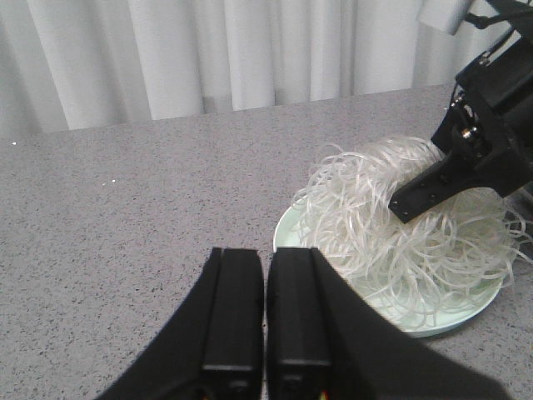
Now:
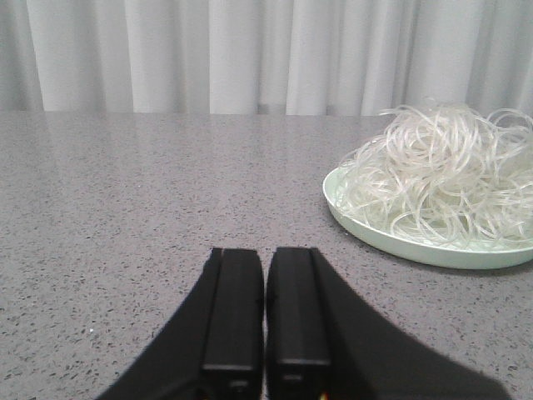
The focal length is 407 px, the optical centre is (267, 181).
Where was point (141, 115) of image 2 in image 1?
[78, 132]
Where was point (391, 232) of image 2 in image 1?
hidden
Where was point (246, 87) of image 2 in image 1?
[187, 86]
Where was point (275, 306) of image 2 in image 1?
on the gripper
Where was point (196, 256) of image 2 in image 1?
hidden
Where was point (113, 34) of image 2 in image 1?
[26, 45]
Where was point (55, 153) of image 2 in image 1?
out of view
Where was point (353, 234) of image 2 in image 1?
hidden
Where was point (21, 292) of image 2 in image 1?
out of view
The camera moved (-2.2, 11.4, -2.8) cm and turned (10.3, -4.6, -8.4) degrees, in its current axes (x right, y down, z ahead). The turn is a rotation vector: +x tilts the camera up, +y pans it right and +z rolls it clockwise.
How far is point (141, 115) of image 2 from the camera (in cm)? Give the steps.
Same point in image 1: (78, 132)
Lens distortion: small
Corrected for the turn = (78, 132) rotated by (-10.3, 4.6, 8.4) degrees = (122, 182)
Shift in y = 182 - 115 = 67 px
Pixels from centre = 182 - 181 = 1 px
Depth = (focal length · move down - pixels from centre · move ahead) / shift = (407 · 11.4 - 1 · (-2.8)) / 67 = (4639.8 - (-2.8)) / 67 = 4642.6 / 67 = 69.3 cm
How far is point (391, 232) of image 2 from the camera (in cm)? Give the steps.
Same point in image 1: hidden, so can't triangulate
Estimated depth ≈ 28.9 cm
